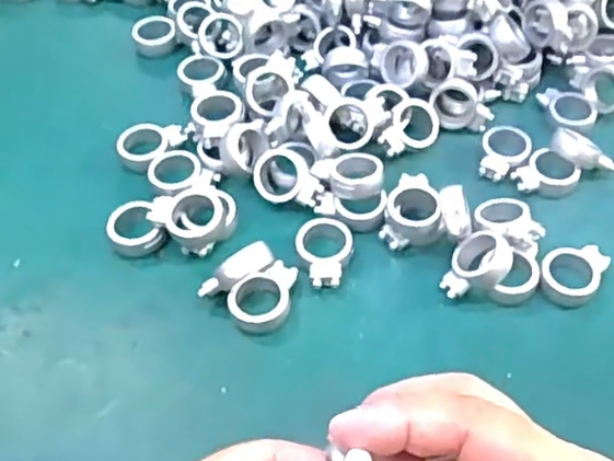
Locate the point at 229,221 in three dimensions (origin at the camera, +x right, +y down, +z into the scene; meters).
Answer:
(-0.035, -0.004, 0.338)

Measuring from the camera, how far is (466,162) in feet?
1.187

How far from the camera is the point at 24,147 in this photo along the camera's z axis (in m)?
0.389

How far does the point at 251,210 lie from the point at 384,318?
0.086 m

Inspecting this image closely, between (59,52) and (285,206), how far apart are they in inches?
7.36

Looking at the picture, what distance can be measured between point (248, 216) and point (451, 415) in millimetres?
175

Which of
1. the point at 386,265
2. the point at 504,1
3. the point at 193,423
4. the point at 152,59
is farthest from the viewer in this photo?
the point at 152,59

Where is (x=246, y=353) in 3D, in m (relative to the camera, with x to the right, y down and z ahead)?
(-0.025, 0.051, 0.307)

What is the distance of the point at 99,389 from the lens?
308 mm

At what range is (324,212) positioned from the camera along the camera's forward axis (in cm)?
34.2

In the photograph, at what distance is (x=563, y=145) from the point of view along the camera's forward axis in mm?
348

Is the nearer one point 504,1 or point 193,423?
point 193,423

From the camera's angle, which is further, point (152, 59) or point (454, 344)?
point (152, 59)

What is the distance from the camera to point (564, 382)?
290mm

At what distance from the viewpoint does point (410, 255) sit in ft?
1.087

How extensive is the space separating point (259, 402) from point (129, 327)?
7.0 cm

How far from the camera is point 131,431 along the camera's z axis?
29.5cm

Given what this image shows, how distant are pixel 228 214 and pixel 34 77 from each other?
0.553 feet

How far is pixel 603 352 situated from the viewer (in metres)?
0.296

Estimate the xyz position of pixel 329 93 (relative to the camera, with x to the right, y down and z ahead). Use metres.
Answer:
(0.012, -0.070, 0.369)

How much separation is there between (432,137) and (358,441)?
0.203 metres

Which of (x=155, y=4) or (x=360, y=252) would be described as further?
(x=155, y=4)

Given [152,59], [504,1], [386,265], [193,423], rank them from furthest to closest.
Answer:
[152,59] > [504,1] > [386,265] > [193,423]
